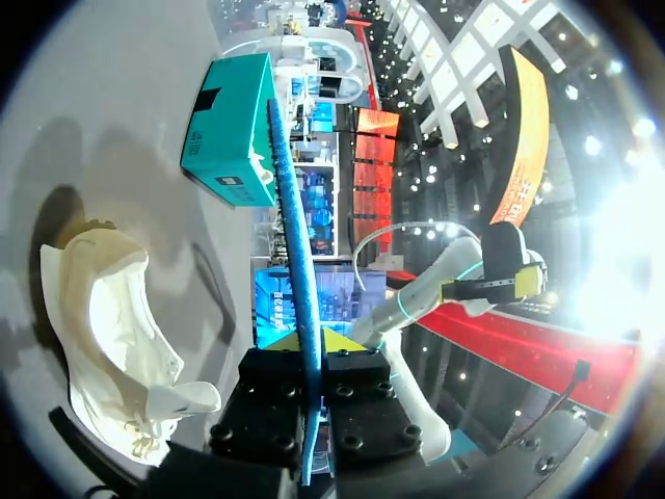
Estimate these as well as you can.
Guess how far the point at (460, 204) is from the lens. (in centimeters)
493 centimeters
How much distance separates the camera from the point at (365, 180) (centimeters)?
719 centimeters
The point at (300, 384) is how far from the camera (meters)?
0.07 meters
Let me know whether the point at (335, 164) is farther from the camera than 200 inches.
yes
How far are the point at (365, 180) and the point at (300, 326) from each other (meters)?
7.62 meters
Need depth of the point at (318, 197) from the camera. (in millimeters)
7098 millimeters
